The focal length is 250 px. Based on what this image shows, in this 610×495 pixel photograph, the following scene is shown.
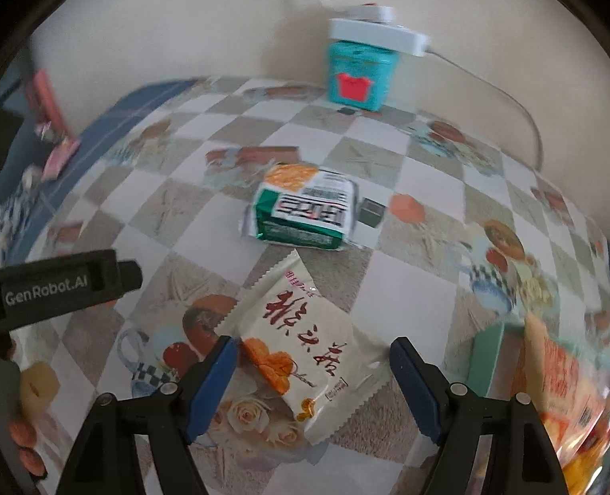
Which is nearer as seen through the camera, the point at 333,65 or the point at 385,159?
the point at 385,159

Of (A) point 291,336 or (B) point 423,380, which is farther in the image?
(A) point 291,336

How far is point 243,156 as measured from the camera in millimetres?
219

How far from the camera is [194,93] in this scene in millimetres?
331

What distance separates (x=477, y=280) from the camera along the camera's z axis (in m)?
0.150

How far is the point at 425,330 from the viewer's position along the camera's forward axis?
0.433 feet

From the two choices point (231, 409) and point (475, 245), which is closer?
point (231, 409)

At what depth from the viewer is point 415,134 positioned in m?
0.251

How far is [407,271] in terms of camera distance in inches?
6.07

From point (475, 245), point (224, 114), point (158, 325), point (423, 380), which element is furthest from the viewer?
point (224, 114)

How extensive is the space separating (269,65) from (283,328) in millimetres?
418

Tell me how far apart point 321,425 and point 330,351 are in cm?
3.8

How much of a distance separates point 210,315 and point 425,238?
0.160 meters

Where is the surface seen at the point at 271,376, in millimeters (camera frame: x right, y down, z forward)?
(-16, 61, 104)

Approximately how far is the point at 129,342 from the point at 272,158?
191mm

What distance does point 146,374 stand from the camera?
11.5 cm

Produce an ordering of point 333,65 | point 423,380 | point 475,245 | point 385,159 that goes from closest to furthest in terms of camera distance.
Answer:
point 423,380
point 475,245
point 385,159
point 333,65

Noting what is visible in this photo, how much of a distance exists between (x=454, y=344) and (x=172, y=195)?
250mm

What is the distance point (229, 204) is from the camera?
0.185m

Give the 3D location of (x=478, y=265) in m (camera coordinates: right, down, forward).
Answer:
(0.136, 0.010, 0.157)

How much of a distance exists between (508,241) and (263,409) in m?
0.240

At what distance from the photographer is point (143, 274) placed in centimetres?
15.3

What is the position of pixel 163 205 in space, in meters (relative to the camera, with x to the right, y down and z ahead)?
(-0.124, -0.040, 0.188)
